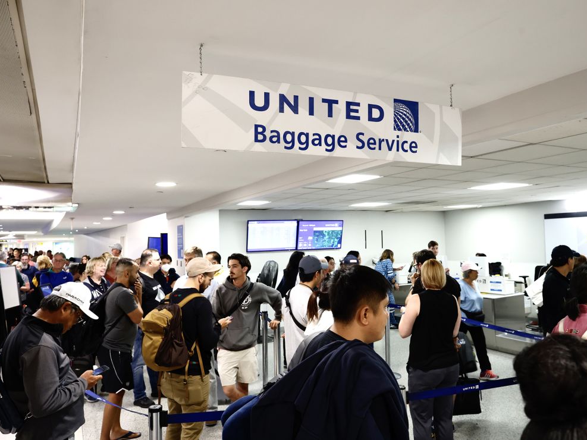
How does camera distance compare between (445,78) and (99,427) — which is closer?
(445,78)

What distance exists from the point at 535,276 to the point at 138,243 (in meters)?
14.0

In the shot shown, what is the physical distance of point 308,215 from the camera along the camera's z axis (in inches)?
463

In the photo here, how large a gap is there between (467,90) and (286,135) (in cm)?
141

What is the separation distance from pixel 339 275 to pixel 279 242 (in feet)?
32.7

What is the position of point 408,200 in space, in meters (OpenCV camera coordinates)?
(2.41, -0.42, 9.14)

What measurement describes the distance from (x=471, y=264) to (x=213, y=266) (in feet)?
11.1

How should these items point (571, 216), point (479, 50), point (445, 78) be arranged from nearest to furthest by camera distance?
point (479, 50) → point (445, 78) → point (571, 216)

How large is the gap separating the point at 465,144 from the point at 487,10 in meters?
1.74

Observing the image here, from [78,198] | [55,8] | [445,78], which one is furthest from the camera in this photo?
[78,198]

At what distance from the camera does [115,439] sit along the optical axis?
354 cm

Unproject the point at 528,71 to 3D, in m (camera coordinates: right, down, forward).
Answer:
(1.42, -0.90, 2.61)

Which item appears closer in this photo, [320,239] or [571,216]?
[571,216]

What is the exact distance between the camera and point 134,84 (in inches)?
105

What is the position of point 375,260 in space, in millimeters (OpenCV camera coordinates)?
(2388, 1166, 12693)

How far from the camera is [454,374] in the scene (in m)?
2.99

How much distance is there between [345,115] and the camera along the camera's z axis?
2483 millimetres

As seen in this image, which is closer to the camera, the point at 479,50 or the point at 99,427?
the point at 479,50

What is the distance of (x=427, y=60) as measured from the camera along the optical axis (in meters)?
2.45

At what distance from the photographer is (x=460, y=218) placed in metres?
13.0

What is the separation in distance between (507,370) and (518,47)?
4315mm

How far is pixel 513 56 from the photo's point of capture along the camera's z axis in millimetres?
2395

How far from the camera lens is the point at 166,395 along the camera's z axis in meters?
2.96
